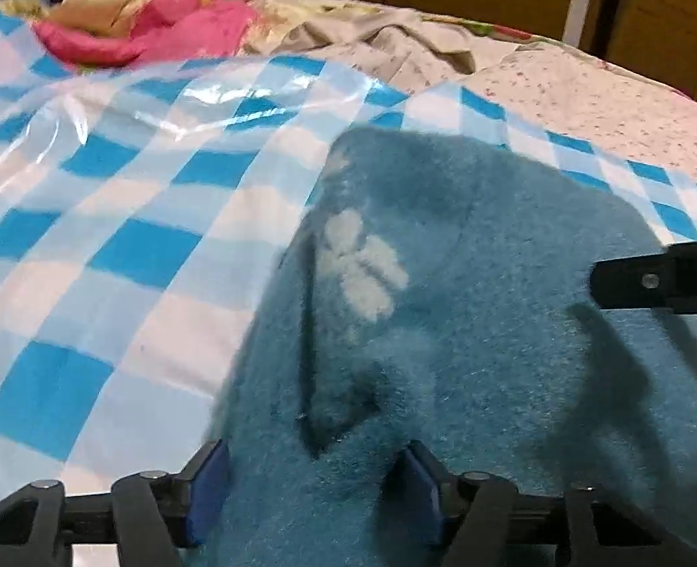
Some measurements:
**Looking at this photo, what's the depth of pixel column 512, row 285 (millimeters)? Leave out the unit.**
200

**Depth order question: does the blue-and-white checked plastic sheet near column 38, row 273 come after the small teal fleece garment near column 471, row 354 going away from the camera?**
yes

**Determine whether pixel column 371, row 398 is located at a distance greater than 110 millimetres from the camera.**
yes

